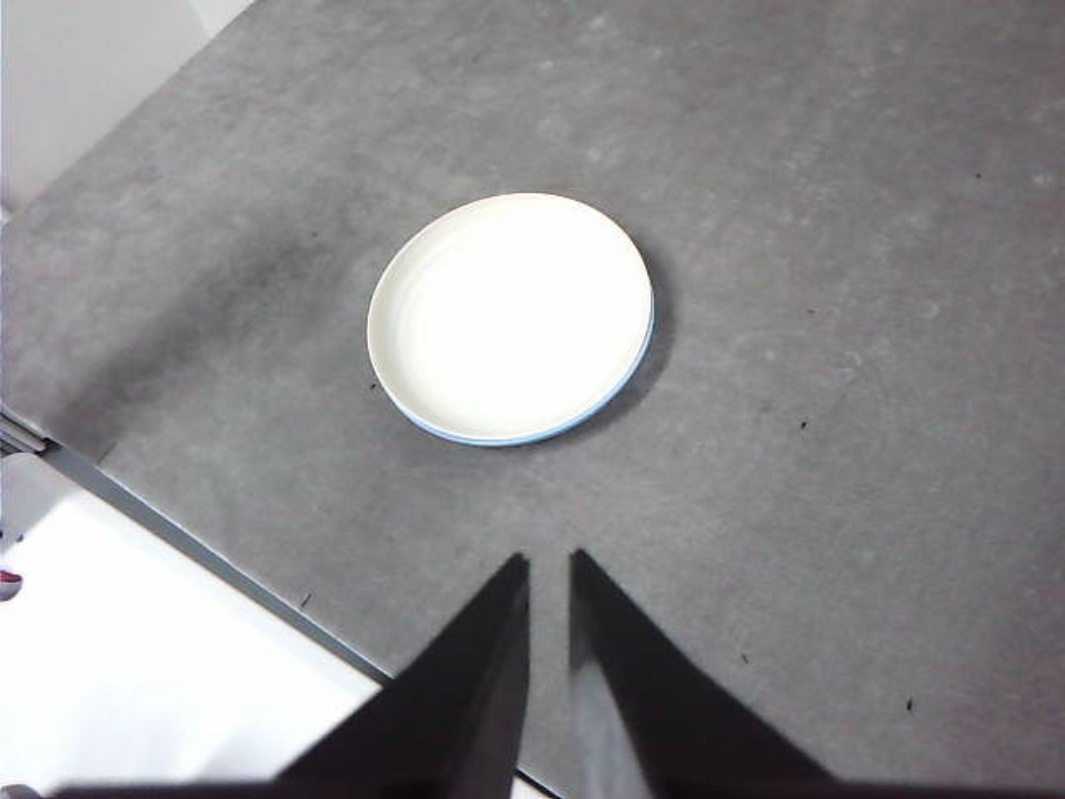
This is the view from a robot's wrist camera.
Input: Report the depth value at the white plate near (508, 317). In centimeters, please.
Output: 54.6 cm
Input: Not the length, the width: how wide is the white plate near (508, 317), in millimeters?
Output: 209 mm
